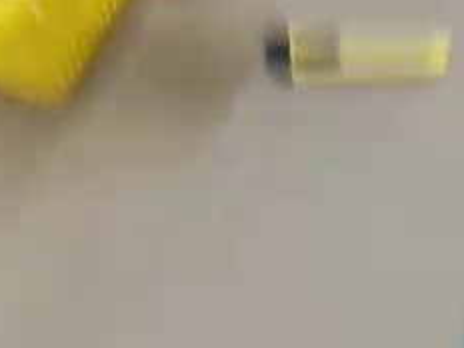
The estimated length of the knife is 14.7 cm.
The knife has a depth from the camera of 56.1 cm.
